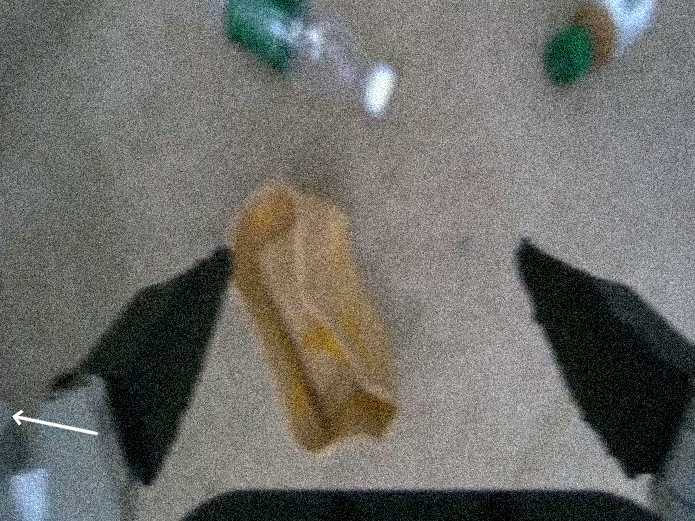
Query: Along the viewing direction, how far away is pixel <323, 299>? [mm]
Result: I'd say 298 mm.
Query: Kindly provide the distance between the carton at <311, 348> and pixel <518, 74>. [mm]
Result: Just about 292 mm.
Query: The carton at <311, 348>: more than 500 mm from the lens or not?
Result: no
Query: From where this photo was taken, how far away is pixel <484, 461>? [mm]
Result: About 352 mm.
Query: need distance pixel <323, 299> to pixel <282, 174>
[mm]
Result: Close to 104 mm.
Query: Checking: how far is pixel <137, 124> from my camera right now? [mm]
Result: Around 327 mm.
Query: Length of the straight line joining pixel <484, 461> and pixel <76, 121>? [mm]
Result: Best guess: 460 mm.
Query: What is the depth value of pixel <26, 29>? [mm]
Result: Around 318 mm.
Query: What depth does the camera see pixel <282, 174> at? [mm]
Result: The camera is 337 mm from pixel <282, 174>.
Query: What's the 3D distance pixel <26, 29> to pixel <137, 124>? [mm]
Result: approx 112 mm
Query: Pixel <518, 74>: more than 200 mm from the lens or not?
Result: yes
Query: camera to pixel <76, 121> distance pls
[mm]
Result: Looks like 323 mm.
